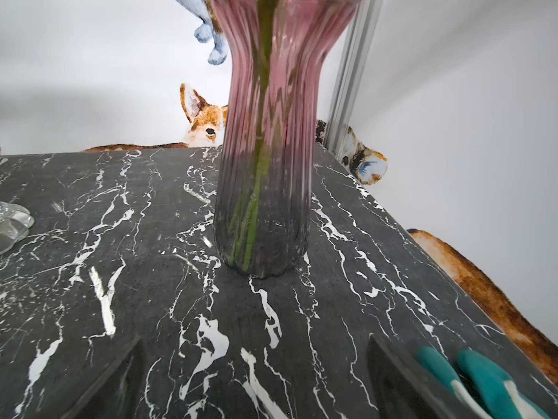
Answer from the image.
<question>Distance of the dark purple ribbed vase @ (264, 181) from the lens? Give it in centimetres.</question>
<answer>The camera is 18 centimetres from the dark purple ribbed vase @ (264, 181).</answer>
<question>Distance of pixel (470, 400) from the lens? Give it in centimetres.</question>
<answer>The camera is 16 centimetres from pixel (470, 400).</answer>
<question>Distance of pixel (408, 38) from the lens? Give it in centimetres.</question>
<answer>The camera is 37 centimetres from pixel (408, 38).</answer>
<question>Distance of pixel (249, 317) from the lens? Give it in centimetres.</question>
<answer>The camera is 21 centimetres from pixel (249, 317).</answer>
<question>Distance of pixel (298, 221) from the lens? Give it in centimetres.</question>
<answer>The camera is 21 centimetres from pixel (298, 221).</answer>
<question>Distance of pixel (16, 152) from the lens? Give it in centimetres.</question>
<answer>The camera is 39 centimetres from pixel (16, 152).</answer>
